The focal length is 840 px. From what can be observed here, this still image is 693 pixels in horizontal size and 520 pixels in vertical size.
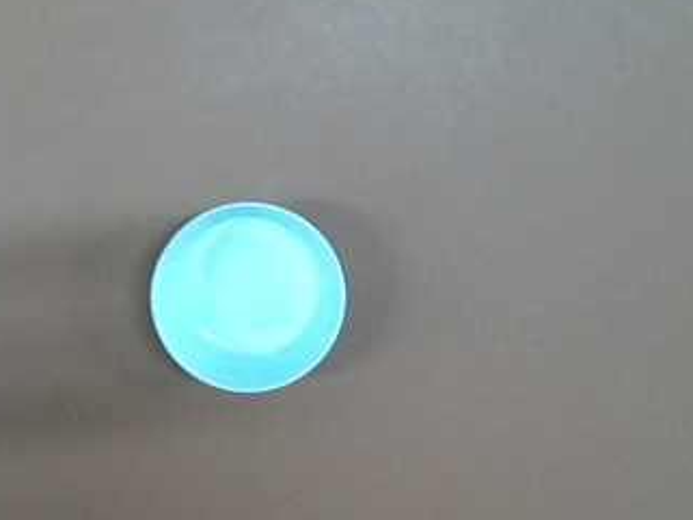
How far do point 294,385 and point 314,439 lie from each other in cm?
4.2

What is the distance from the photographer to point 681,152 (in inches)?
22.37

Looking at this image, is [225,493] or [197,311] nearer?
[197,311]

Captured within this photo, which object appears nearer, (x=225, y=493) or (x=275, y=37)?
(x=275, y=37)

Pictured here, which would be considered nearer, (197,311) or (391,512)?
(197,311)

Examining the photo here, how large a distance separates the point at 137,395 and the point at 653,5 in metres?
0.41

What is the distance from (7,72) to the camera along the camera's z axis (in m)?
0.51

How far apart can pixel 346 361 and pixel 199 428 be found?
11.2 cm

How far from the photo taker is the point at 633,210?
22.48 inches

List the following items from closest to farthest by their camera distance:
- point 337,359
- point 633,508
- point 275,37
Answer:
point 275,37 < point 337,359 < point 633,508

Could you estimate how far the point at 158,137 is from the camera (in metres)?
0.53

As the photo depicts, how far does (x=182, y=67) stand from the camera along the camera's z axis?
526 millimetres

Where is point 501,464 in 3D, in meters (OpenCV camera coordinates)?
(0.107, 0.144, 0.592)

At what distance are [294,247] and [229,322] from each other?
2.64 inches

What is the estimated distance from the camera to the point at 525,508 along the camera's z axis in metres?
0.60

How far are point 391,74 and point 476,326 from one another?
0.17m

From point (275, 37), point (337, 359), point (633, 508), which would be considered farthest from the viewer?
point (633, 508)

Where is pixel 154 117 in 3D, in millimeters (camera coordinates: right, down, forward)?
(-122, -90, 529)

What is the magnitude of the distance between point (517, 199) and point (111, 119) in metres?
0.26

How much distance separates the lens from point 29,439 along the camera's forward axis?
55.4cm

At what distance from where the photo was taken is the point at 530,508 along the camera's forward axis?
1.970ft

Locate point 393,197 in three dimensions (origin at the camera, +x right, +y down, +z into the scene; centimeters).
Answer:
(2.8, -3.9, 55.4)

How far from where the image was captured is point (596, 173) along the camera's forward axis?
56.5 centimetres
